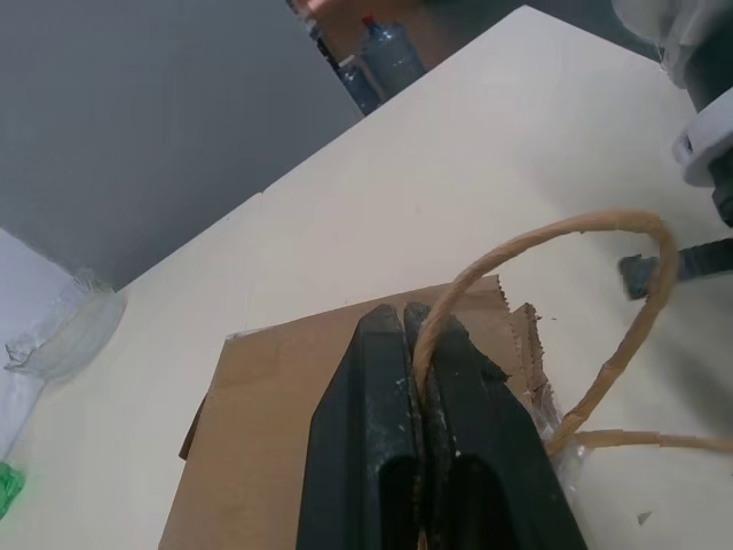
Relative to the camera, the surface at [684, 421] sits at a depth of 17 centimeters.
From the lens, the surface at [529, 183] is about 31 centimeters away.
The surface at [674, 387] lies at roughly 18 centimeters from the camera.
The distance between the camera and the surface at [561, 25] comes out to 42 centimeters.
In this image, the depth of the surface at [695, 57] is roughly 14 centimeters.
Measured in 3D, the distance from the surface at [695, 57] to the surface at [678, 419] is 13 centimeters.
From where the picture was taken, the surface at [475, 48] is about 50 centimeters away.
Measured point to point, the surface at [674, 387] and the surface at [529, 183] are 17 centimeters apart.
